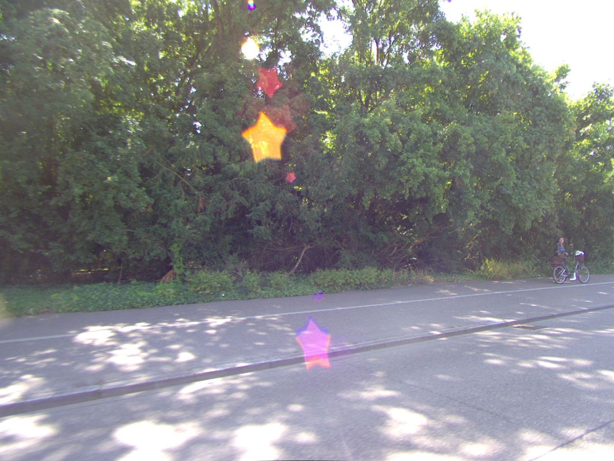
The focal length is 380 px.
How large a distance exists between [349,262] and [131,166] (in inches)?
318

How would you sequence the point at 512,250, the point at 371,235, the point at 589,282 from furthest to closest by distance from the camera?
the point at 512,250, the point at 589,282, the point at 371,235

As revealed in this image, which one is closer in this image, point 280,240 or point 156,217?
point 156,217

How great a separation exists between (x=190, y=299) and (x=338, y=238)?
6.89 m

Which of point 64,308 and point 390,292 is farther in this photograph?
point 390,292

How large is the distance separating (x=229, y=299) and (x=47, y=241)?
5.11 m

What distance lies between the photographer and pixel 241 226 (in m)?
13.0

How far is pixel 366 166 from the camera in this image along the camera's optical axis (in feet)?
39.9

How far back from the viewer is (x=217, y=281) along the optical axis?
30.5 ft

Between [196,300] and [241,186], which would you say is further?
[241,186]

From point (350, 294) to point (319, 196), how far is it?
2.75 m

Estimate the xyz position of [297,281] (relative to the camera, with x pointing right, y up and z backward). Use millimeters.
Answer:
(-287, -1428, -11017)

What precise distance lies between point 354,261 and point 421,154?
418 cm

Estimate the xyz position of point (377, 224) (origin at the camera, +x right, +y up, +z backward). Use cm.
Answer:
(299, 24, -1603)

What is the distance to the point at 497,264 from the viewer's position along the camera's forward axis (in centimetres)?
1494

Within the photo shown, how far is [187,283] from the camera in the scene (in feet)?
29.9

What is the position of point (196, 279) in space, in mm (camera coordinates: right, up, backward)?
(-2632, -1113, -8987)

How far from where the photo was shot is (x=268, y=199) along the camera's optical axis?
11307 millimetres

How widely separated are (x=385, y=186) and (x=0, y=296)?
9.94 metres

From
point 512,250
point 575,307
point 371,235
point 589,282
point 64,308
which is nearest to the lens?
point 64,308

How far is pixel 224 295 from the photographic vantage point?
30.2 ft

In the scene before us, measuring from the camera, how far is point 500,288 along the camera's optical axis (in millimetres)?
12082

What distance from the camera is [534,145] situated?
49.8 feet
